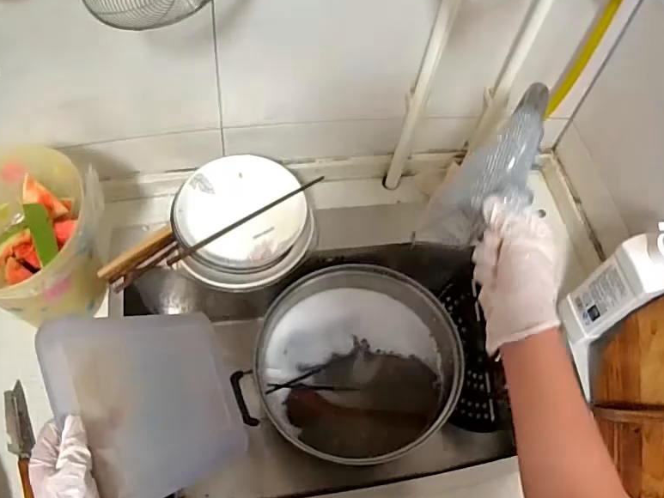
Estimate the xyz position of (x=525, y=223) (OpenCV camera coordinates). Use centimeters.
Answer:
(16.2, -2.2, 42.6)

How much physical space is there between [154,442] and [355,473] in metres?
0.485

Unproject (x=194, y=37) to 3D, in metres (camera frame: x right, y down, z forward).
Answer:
(-0.170, -0.256, 0.592)

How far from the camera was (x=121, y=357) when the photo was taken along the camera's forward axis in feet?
1.448

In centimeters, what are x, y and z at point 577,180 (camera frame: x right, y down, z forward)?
(43.2, -12.4, 86.0)

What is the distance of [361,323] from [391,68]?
42.1 cm

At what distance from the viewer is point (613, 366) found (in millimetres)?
681

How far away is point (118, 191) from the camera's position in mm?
794

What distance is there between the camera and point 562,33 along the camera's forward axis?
69.3 centimetres

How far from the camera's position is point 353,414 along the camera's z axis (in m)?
0.786

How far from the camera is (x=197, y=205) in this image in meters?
0.724

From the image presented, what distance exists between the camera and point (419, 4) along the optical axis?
609mm

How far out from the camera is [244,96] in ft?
2.334

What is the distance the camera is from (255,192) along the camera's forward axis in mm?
740
